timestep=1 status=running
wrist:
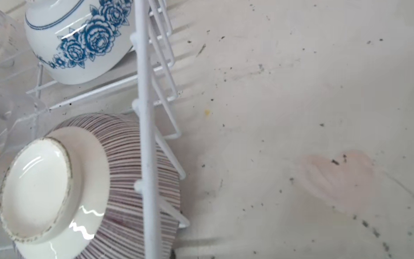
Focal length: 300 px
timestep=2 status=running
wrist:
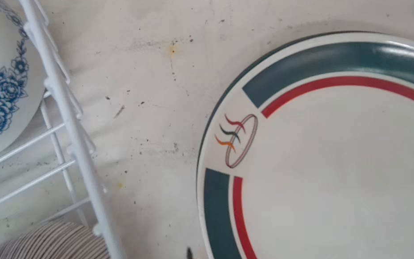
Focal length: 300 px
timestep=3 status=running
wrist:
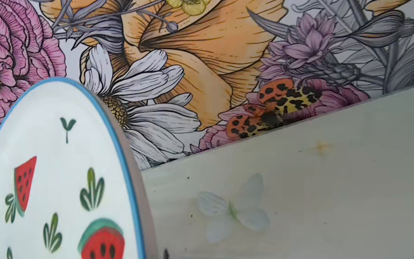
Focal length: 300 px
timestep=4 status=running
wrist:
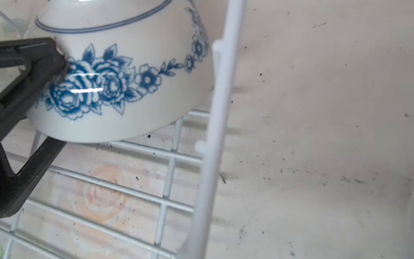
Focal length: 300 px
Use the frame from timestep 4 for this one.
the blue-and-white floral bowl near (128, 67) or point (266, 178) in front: The blue-and-white floral bowl near (128, 67)
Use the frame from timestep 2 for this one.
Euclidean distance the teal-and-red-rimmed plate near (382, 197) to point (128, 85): 0.18 m
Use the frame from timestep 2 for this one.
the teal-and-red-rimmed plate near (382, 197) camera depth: 0.20 m
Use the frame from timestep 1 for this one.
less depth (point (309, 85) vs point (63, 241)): Point (63, 241)
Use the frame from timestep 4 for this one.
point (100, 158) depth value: 0.21 m
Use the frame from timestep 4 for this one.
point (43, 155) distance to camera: 0.16 m
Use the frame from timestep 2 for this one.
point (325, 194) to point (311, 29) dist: 0.11 m
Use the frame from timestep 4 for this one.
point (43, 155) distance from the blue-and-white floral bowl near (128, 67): 0.07 m
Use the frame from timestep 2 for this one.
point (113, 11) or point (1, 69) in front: Point (1, 69)
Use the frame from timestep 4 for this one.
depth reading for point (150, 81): 0.13 m
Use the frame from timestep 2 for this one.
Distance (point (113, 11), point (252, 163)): 0.16 m
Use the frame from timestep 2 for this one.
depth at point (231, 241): 0.18 m
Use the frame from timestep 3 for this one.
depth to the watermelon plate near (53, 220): 0.15 m
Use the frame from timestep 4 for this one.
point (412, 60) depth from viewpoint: 0.18 m
